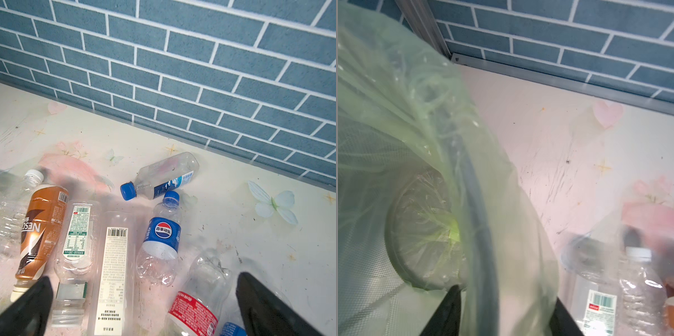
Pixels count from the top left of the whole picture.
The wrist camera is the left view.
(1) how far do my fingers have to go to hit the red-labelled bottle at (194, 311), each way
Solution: Right 6.9 centimetres, down 17.0 centimetres and forward 8.4 centimetres.
